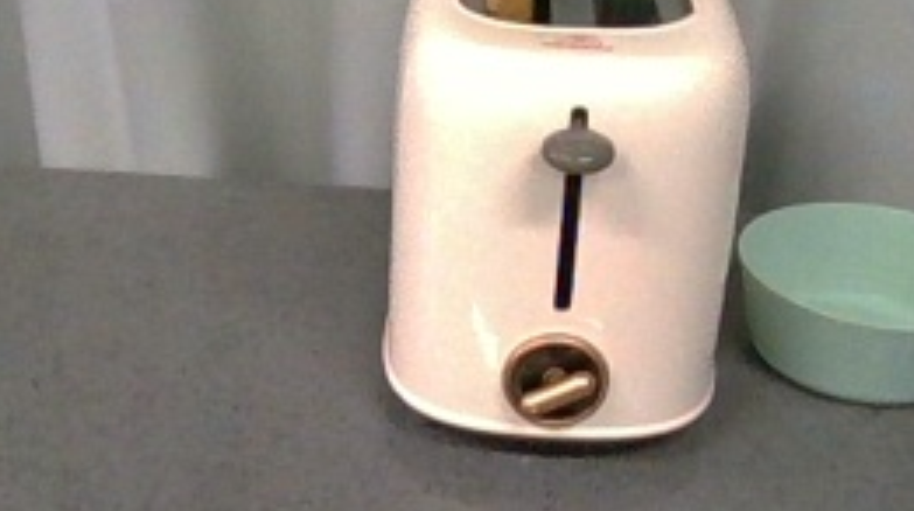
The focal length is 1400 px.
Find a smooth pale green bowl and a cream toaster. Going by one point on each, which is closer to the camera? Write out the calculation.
Smooth pale green bowl: at (866, 274), depth ~ 66.7 cm
Cream toaster: at (572, 141), depth ~ 46.6 cm
Compare the depths: 46.6 < 66.7
Closer to the camera: cream toaster
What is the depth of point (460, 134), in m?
0.490
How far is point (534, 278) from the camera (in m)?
0.506
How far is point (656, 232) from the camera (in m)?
0.497
